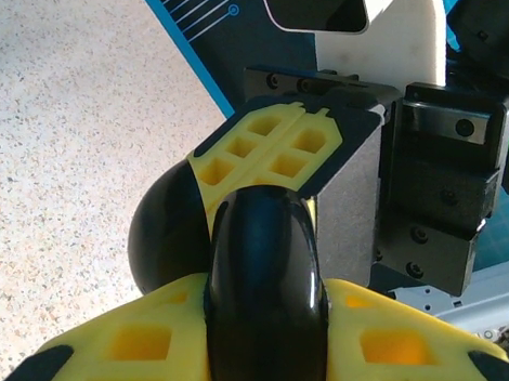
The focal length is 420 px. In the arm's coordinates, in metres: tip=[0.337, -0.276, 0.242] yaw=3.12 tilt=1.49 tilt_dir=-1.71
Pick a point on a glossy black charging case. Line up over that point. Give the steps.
Glossy black charging case: pixel (263, 300)
Going straight down, the gripper lands: below the image
Gap right in the image ≈ -0.020 m
Gap up in the image ≈ -0.015 m (as if seen from straight overhead; perspective puts the point's pixel above the landing spot)
Image right, in the arm's axes = (cos(yaw), sin(yaw)) = (cos(3.12), sin(3.12)) = (-1.000, 0.022)
Image up, in the arm's axes = (-sin(yaw), cos(yaw)) = (-0.022, -1.000)
Move = gap right × image right + gap up × image up = -0.020 × (-1.000, 0.022) + (-0.015) × (-0.022, -1.000) = (0.020, 0.015) m
New position = tip + move = (0.337, -0.276) + (0.020, 0.015) = (0.357, -0.261) m
Length of the move = √(0.020² + 0.015²) = 0.025 m
Lined up before moving (within 0.02 m)? 0.025 ≥ 0.02, so no
